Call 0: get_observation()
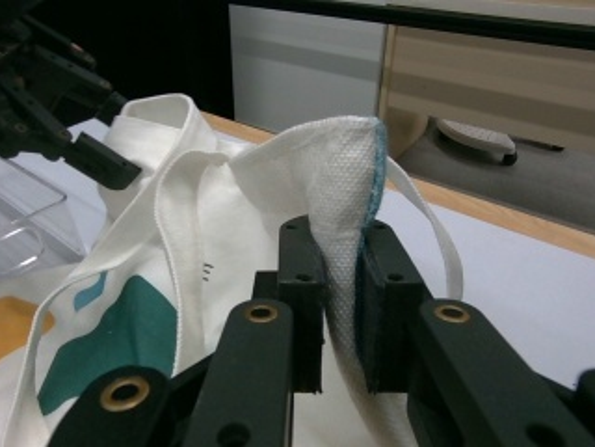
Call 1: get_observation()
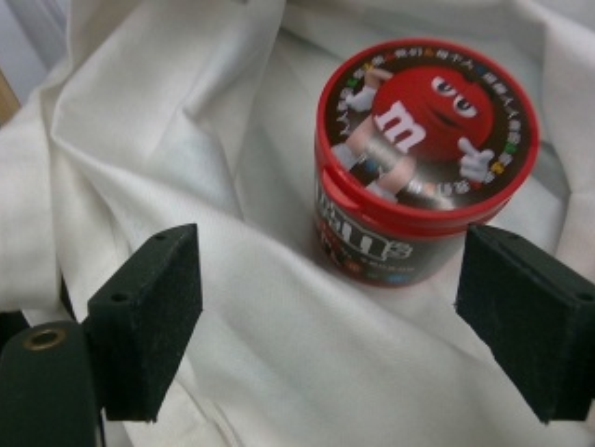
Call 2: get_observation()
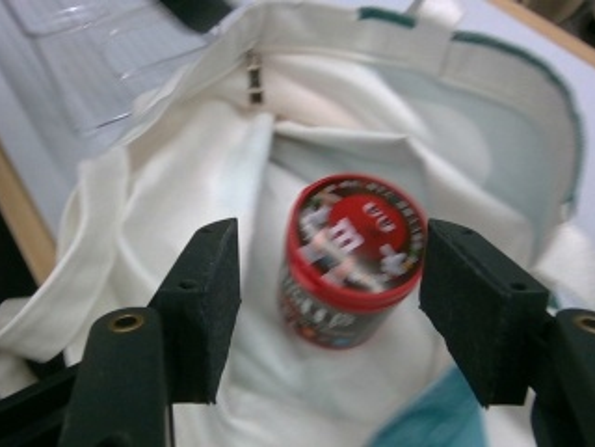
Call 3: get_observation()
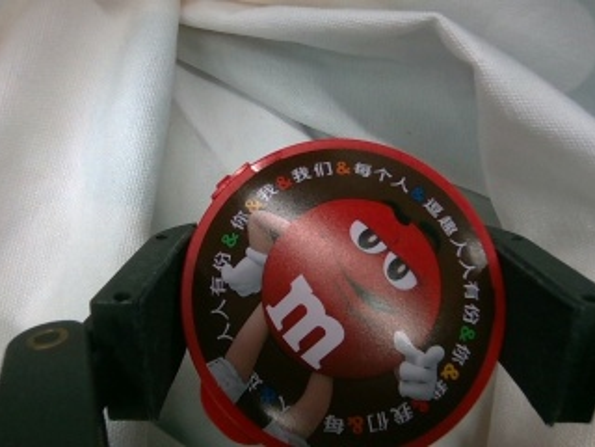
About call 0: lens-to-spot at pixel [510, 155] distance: 1.78 m
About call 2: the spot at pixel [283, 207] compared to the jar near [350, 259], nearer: the jar near [350, 259]
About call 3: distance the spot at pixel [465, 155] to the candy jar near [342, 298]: 0.09 m
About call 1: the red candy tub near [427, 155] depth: 0.11 m
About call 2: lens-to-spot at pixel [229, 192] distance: 0.22 m
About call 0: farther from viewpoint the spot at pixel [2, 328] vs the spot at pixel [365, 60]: the spot at pixel [365, 60]
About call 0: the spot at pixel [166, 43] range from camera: 1.45 m
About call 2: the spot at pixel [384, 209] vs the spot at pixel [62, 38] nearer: the spot at pixel [384, 209]
